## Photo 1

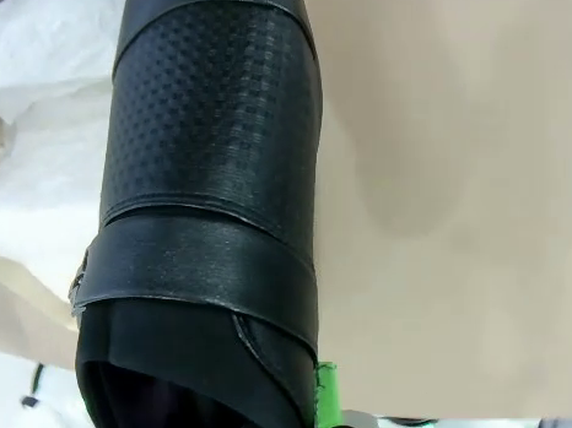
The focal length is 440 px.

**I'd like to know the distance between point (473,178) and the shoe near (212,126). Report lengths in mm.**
304

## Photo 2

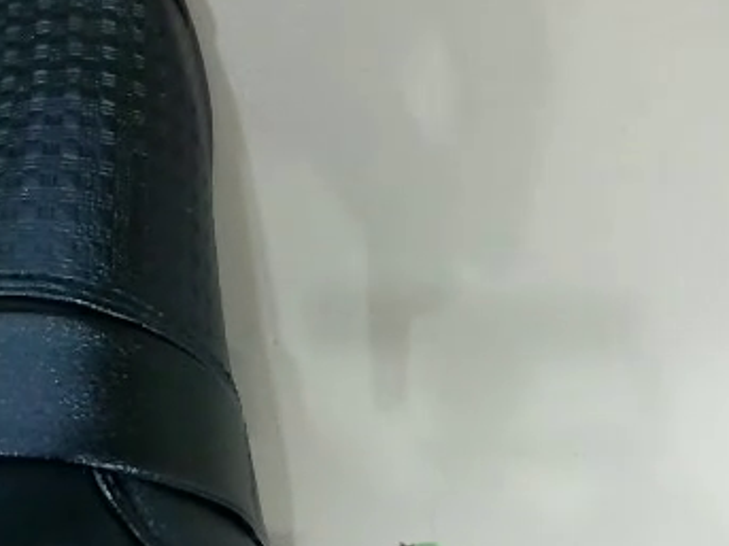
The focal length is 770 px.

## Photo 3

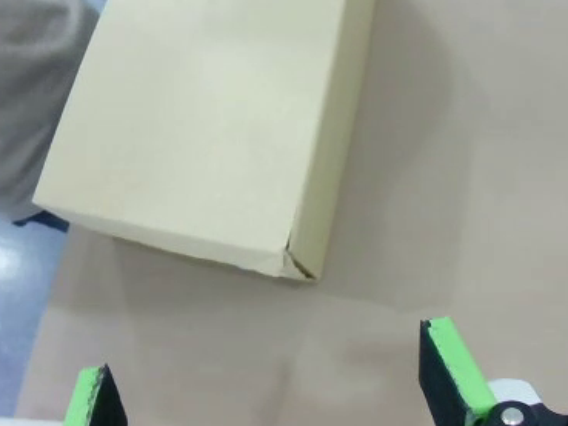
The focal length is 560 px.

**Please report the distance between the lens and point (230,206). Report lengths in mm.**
378

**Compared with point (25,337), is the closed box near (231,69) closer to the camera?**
yes

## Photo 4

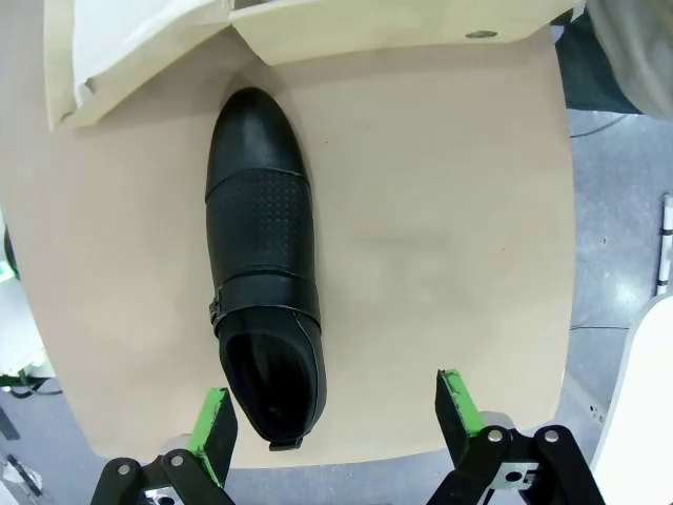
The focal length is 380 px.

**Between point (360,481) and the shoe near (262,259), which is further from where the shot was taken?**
point (360,481)

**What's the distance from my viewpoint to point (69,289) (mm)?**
337

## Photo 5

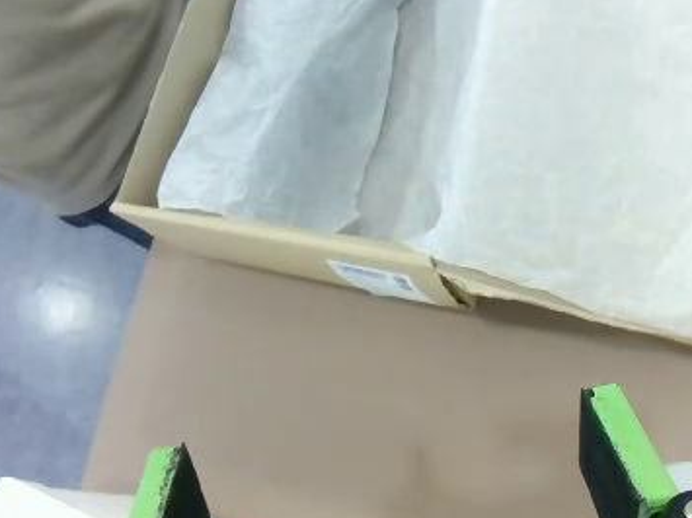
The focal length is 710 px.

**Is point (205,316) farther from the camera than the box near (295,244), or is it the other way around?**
point (205,316)

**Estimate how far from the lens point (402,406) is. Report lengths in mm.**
459

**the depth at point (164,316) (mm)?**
537

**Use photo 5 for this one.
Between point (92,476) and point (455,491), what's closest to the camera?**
point (455,491)

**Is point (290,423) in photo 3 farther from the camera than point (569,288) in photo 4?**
yes

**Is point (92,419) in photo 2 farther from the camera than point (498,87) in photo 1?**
no

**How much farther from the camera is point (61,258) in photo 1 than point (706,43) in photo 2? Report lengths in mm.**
243

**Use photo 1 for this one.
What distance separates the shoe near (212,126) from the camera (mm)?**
105

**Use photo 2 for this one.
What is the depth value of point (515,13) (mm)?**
177

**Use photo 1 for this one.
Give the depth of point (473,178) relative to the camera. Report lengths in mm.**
354

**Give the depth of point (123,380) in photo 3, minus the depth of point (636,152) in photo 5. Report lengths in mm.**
103

